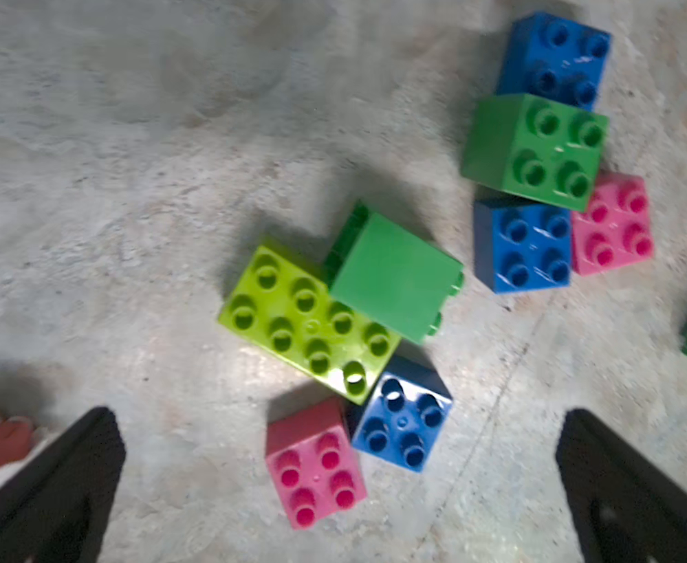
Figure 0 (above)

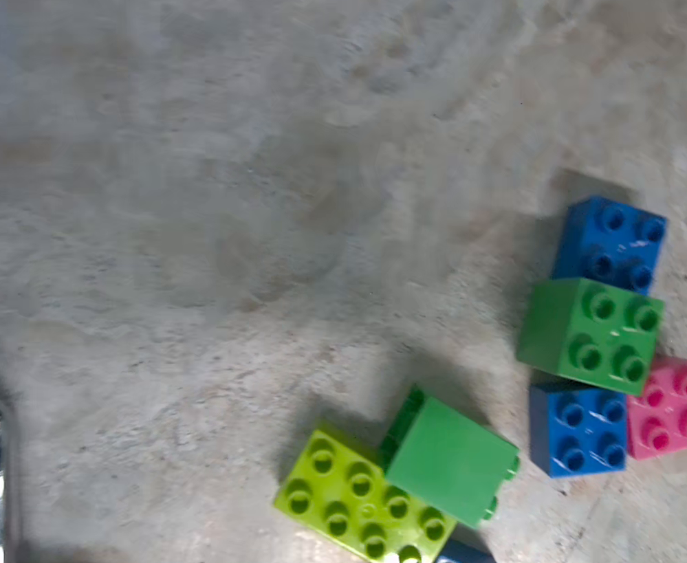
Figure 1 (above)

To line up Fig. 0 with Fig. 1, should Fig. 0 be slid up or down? down
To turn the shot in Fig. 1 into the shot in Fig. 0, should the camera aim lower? yes
